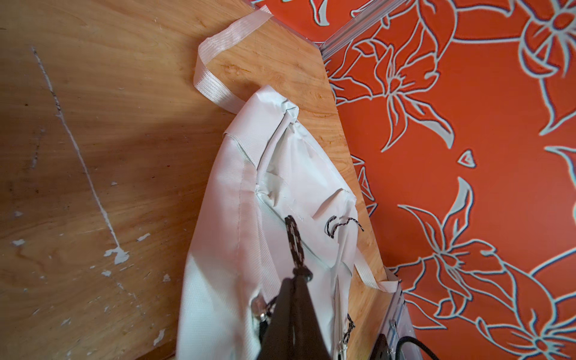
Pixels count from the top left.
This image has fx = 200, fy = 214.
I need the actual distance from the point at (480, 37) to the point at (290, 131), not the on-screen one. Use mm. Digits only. 503
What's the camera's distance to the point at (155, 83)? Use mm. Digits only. 232
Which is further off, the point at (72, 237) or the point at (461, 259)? point at (461, 259)
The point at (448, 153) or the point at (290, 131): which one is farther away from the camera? point at (448, 153)
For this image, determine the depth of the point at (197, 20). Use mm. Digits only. 298
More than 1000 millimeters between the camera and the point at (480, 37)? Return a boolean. False
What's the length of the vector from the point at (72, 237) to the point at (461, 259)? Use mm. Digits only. 751
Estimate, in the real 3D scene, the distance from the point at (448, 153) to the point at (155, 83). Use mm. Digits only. 639
